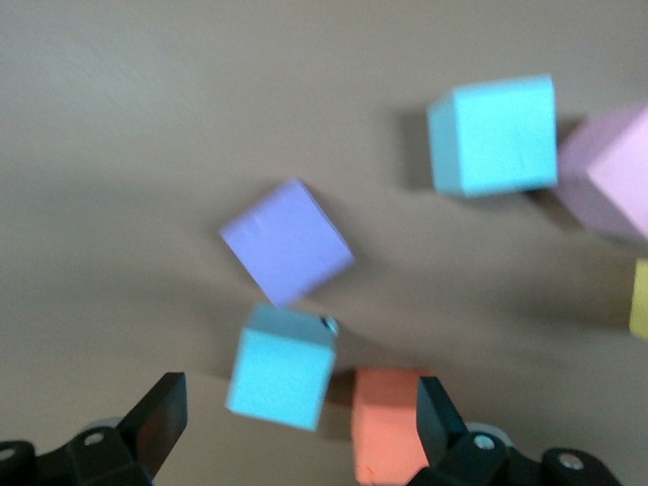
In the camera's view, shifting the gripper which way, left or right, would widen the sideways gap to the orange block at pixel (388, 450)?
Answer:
Left
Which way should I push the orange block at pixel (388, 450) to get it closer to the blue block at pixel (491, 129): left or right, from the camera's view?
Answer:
Right
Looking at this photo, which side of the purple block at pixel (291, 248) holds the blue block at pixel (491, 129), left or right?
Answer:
Right
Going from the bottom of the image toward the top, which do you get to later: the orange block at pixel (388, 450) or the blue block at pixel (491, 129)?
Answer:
The blue block
